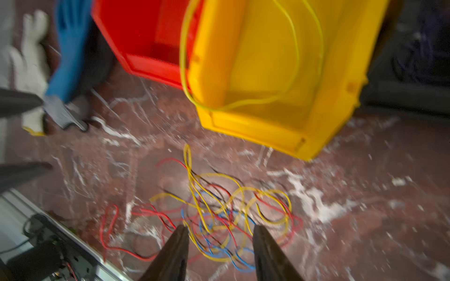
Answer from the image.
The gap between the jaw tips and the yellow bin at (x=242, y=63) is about 17 cm.
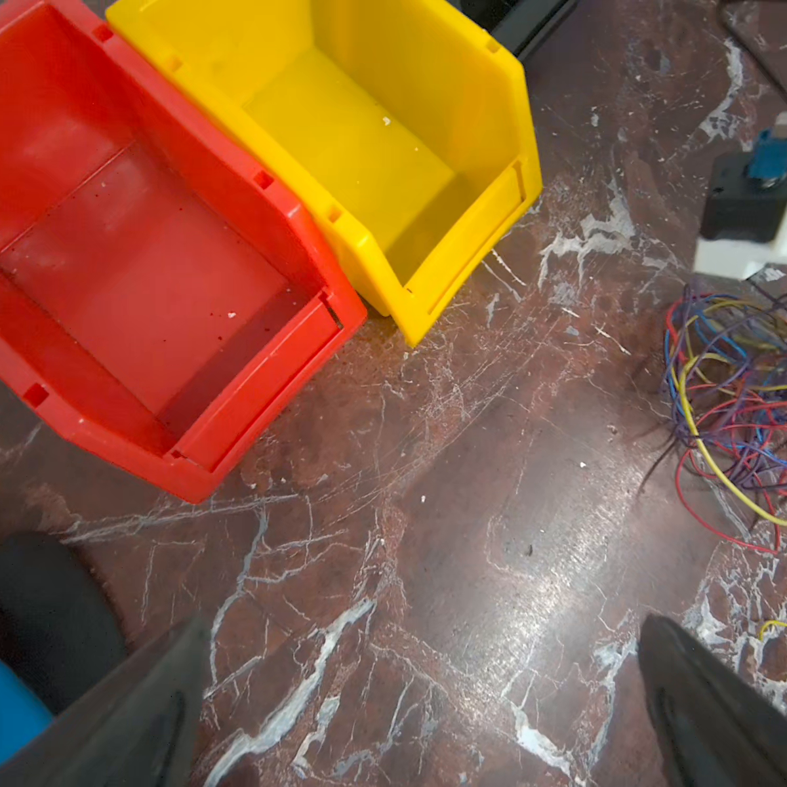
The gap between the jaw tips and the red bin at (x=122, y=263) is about 25 cm.
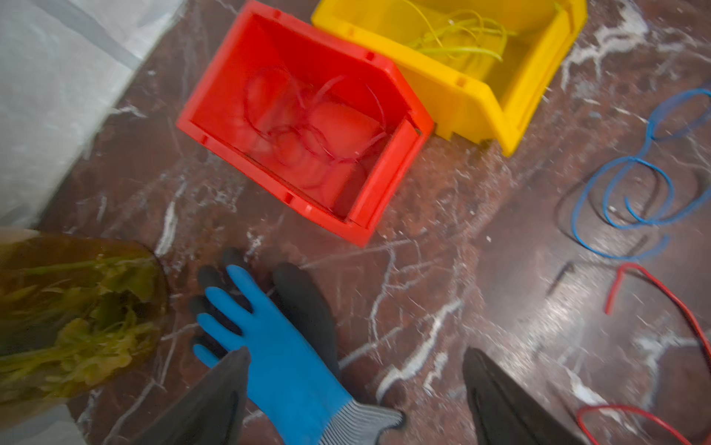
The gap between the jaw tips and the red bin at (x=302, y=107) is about 25 cm.
